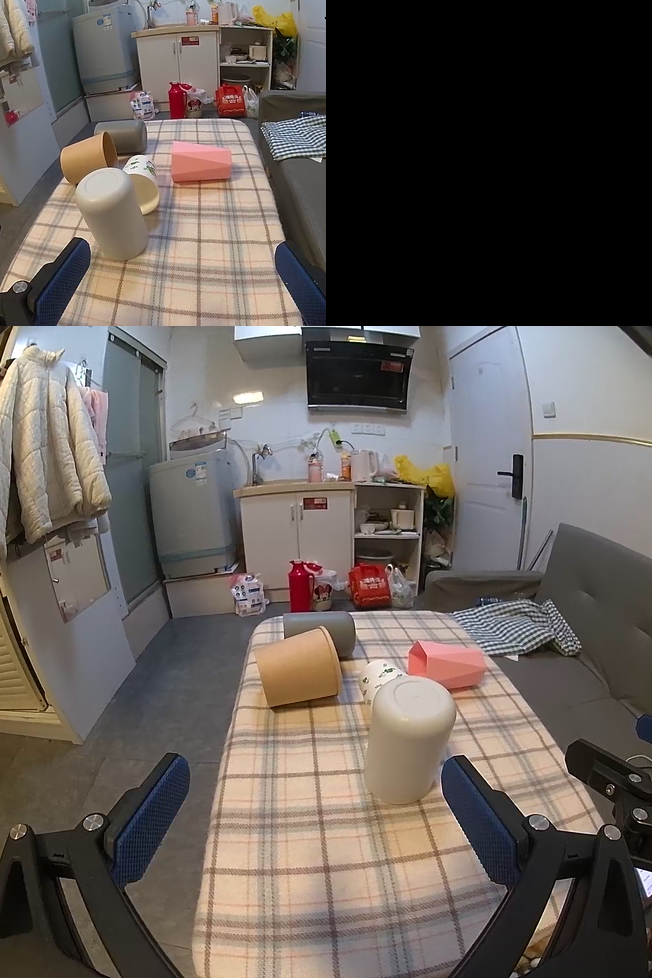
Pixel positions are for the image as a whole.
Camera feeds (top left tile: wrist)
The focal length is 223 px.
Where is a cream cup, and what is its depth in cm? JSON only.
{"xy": [111, 211], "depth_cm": 22.0}
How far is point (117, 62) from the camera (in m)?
1.720
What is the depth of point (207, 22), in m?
1.658
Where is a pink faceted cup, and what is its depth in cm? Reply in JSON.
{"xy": [202, 161], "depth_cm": 35.4}
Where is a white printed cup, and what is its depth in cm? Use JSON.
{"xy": [142, 182], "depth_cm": 30.7}
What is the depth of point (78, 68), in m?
1.795
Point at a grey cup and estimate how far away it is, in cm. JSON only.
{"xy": [122, 136], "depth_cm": 43.6}
